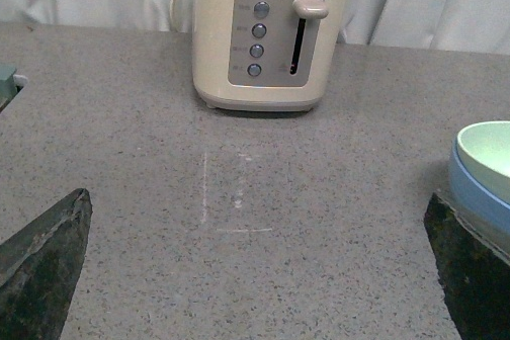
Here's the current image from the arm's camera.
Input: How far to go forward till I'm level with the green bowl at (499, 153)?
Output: 9.2 in
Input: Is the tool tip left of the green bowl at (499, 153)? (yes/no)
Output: Yes
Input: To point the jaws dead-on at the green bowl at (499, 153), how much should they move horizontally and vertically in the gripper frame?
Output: Right 10.0 in; down 5.5 in
